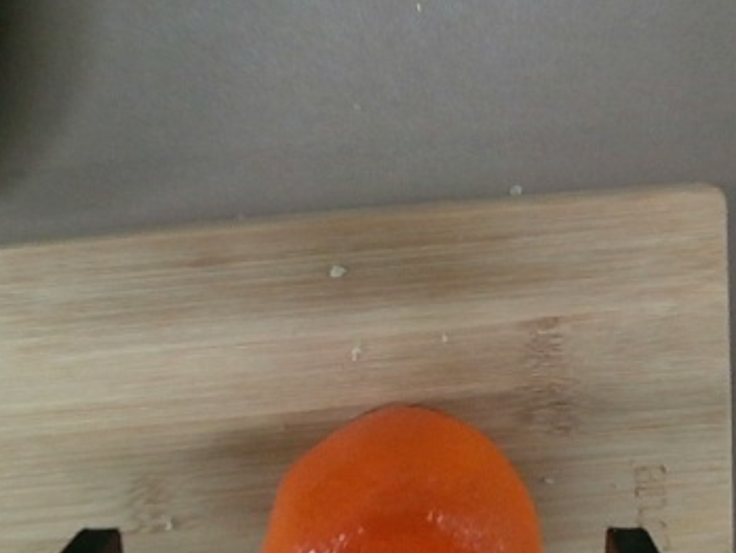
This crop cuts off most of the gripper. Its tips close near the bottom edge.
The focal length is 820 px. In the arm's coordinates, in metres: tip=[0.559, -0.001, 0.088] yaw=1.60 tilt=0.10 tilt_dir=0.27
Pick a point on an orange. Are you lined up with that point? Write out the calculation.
Orange: pixel (403, 539)
Going straight down, the gripper lands at: (372, 455)
Gap right in the picture ≈ 0.008 m
Gap up in the picture ≈ -0.014 m
Picture right, in the arm's axes = (cos(yaw), sin(yaw)) = (cos(1.60), sin(1.60)) = (-0.029, 1.000)
Picture up, in the arm's axes = (-sin(yaw), cos(yaw)) = (-1.000, -0.029)
Move = gap right · picture right + gap up · picture up = 0.008 · (-0.029, 1.000) + (-0.014) · (-1.000, -0.029) = (0.014, 0.008) m
Goal = tip + move = (0.559, -0.001) + (0.014, 0.008) = (0.573, 0.007) m
Length of the move = √(0.014² + 0.008²) = 0.016 m
Lined up (within 0.02 m)? 0.016 < 0.02, so yes
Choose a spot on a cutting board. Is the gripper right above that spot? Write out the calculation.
Cutting board: pixel (142, 380)
Going straight down, the gripper lands at: (372, 455)
Gap right in the picture ≈ -0.068 m
Gap up in the picture ≈ 0.008 m
Picture right, in the arm's axes = (cos(yaw), sin(yaw)) = (cos(1.60), sin(1.60)) = (-0.029, 1.000)
Picture up, in the arm's axes = (-sin(yaw), cos(yaw)) = (-1.000, -0.029)
Move = gap right · picture right + gap up · picture up = -0.068 · (-0.029, 1.000) + 0.008 · (-1.000, -0.029) = (-0.006, -0.068) m
Goal = tip + move = (0.559, -0.001) + (-0.006, -0.068) = (0.553, -0.069) m
Length of the move = √((-0.006)² + (-0.068)²) = 0.068 m
Lined up (within 0.02 m)? 0.068 ≥ 0.02, so no
